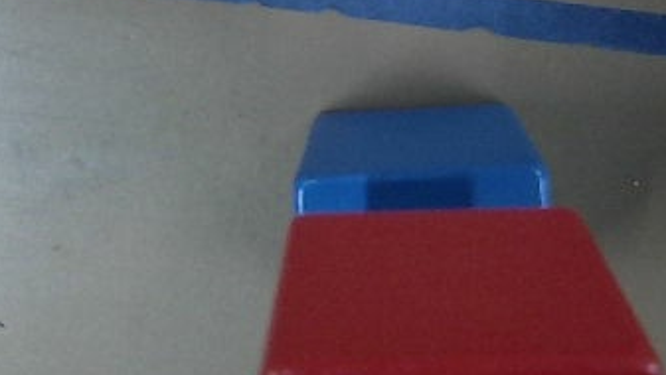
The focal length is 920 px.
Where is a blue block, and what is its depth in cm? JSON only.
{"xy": [416, 162], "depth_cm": 18.2}
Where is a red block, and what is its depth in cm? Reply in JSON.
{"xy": [453, 356], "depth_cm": 11.5}
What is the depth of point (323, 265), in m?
0.137
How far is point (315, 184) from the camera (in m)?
0.178
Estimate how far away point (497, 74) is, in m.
0.221
